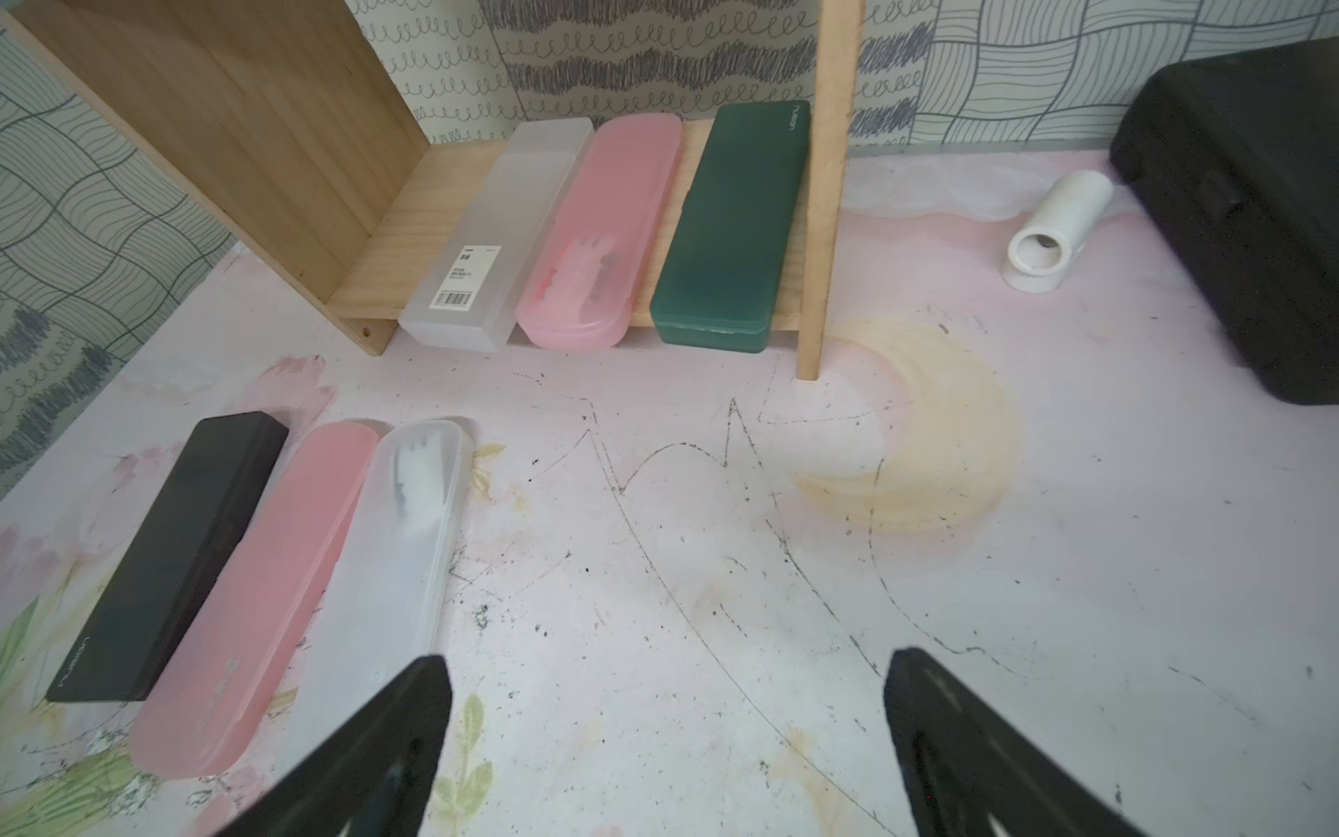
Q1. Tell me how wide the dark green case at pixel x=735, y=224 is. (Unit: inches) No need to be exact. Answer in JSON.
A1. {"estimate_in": 3}

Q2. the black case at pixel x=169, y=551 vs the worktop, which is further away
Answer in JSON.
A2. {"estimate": "black case"}

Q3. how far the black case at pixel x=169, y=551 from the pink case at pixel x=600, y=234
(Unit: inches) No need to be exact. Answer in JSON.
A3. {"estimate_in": 15}

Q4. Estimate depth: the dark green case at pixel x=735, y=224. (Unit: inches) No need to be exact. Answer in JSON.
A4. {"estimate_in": 12}

